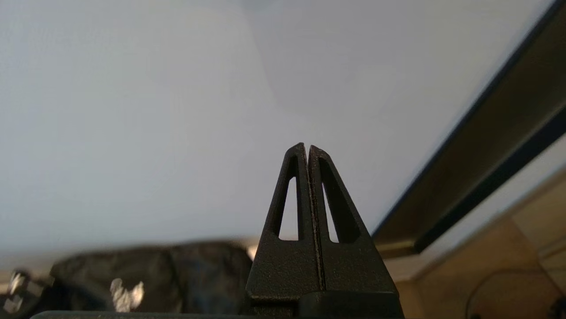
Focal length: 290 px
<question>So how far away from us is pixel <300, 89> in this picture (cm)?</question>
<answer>38.1 cm, roughly.</answer>
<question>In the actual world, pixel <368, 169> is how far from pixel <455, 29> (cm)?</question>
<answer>~28.7 cm</answer>
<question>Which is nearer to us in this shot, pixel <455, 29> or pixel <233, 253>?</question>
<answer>Should be pixel <455, 29>.</answer>
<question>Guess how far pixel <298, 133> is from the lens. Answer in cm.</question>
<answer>Close to 45.0 cm.</answer>
